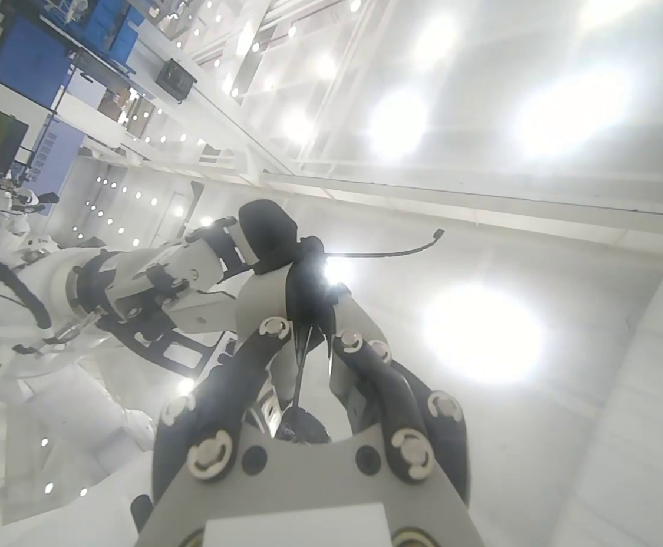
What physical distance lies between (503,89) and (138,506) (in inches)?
212.68

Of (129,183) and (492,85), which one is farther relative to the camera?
(129,183)

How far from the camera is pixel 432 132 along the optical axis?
4344 millimetres

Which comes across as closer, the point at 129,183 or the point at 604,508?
the point at 604,508

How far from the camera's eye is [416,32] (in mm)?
4398

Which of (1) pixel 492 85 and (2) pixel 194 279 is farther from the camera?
(1) pixel 492 85

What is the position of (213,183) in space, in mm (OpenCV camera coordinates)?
(-2840, -2149, 6074)

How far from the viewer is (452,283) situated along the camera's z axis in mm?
4719

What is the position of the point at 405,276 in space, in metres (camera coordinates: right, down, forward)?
(1.345, 0.048, 4.962)

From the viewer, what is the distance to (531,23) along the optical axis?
3.776 metres

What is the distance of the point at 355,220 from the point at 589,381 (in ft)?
14.502

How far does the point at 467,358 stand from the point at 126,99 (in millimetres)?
8015

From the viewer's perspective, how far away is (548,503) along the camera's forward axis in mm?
4122

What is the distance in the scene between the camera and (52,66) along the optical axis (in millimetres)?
3544

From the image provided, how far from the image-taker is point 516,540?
420.0 cm

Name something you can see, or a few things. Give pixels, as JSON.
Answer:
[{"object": "tie", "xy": [392, 255]}]

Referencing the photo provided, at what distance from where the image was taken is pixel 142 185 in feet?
20.493

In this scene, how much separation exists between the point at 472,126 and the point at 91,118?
6.562m
